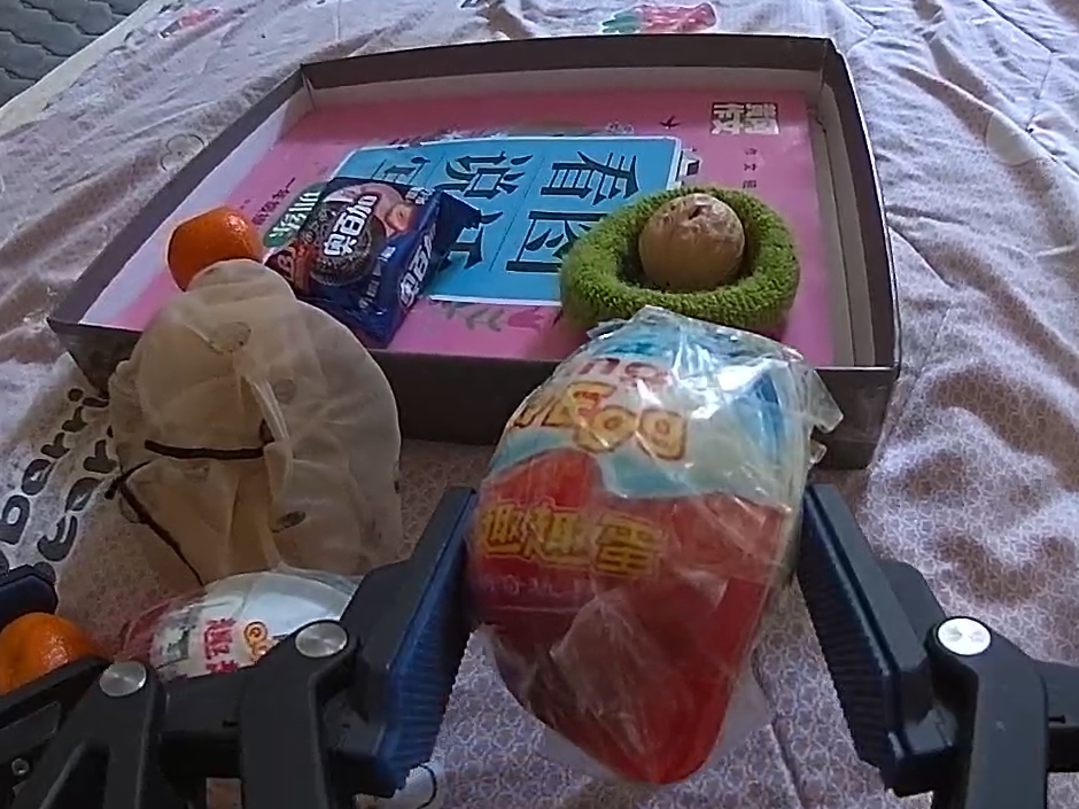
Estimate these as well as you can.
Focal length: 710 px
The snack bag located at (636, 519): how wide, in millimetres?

43 mm

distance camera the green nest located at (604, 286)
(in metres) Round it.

0.20 m

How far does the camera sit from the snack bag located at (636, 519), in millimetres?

87 mm

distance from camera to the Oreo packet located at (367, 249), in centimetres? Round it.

22 cm

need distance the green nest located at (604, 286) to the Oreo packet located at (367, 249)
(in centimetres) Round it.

8 cm

